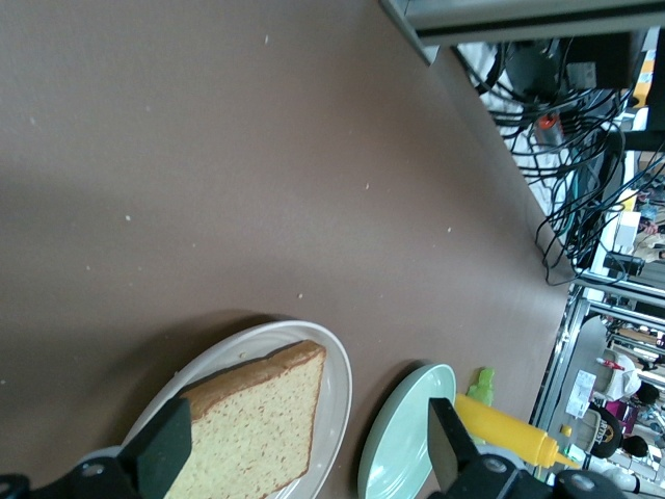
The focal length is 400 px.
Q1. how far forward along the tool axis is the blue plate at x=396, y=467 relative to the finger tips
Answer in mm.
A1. about 326 millimeters

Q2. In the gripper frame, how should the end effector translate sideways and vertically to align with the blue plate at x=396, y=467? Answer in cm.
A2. right: 9 centimeters, down: 24 centimeters

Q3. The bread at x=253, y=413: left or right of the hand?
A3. left

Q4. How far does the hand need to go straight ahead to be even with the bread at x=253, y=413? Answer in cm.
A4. about 9 centimeters

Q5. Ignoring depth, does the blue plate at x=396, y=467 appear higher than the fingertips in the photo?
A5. no

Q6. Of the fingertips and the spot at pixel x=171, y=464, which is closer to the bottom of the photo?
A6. the spot at pixel x=171, y=464

